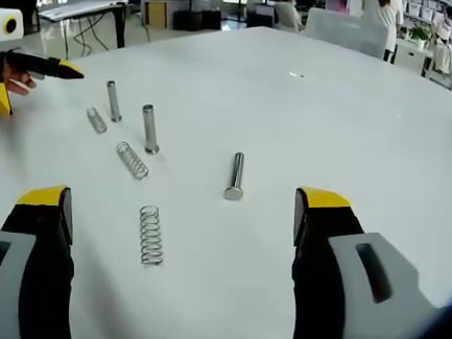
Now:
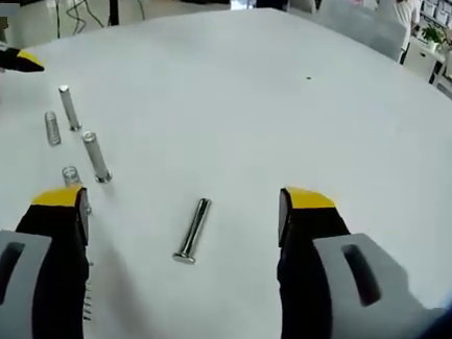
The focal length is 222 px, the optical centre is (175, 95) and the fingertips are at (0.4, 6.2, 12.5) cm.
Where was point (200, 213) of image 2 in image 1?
[238, 162]
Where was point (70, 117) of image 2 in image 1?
[113, 110]
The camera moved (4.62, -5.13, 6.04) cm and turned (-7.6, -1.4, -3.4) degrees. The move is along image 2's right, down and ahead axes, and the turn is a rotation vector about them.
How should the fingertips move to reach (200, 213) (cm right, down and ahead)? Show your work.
Same point in image 1: (238, 162)
Lens distortion: too large to triangulate
Estimated depth ~ 16.1 cm
Right of the camera ~ 2.1 cm
Down from the camera ~ 9.6 cm
Offset = (right, down, depth) - fingertips = (2.1, 9.6, 16.1) - (0.4, 6.2, 12.5) = (1.7, 3.4, 3.6) cm
Between the fingers? no
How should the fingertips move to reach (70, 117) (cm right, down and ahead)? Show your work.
Same point in image 1: (113, 110)
Lens distortion: too large to triangulate
Estimated depth ~ 24.2 cm
Right of the camera ~ -12.5 cm
Down from the camera ~ 2.6 cm
Offset = (right, down, depth) - fingertips = (-12.5, 2.6, 24.2) - (0.4, 6.2, 12.5) = (-12.9, -3.6, 11.7) cm
Between the fingers? no
